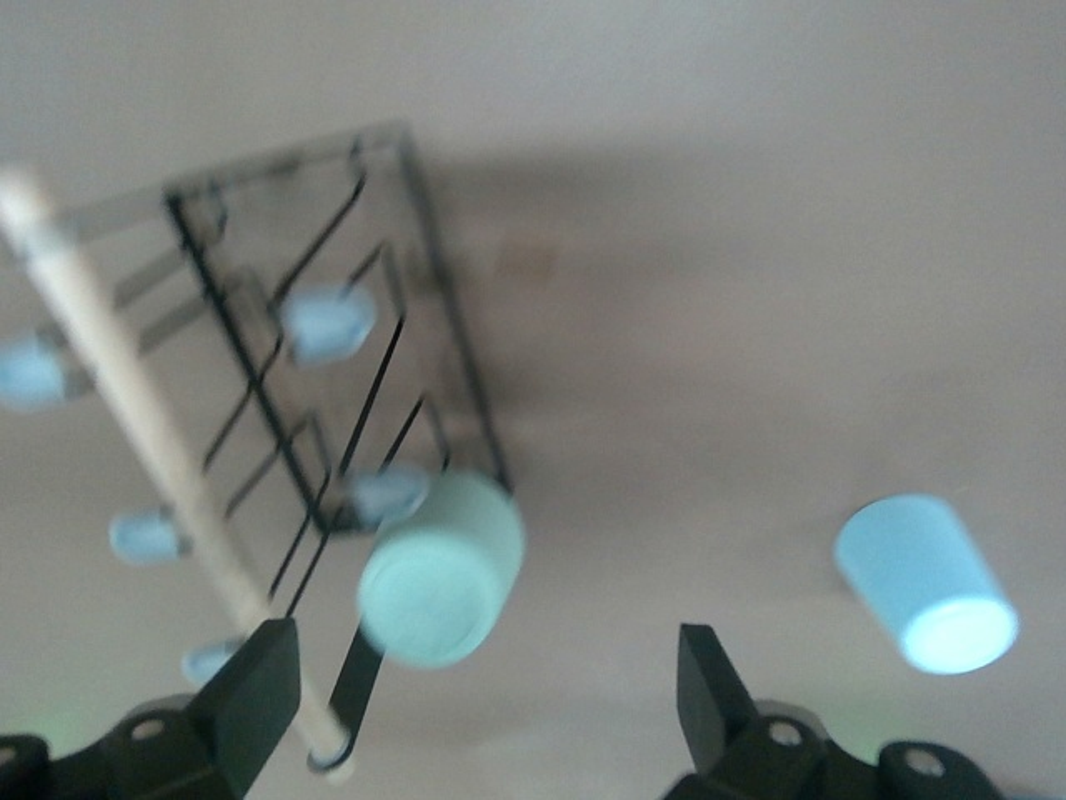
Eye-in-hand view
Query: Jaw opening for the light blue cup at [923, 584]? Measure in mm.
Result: 69 millimetres.
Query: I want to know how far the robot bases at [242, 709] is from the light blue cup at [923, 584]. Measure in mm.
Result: 355 millimetres.
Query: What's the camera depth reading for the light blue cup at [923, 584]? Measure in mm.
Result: 350 millimetres.
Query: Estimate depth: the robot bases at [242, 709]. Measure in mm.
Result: 121 millimetres.
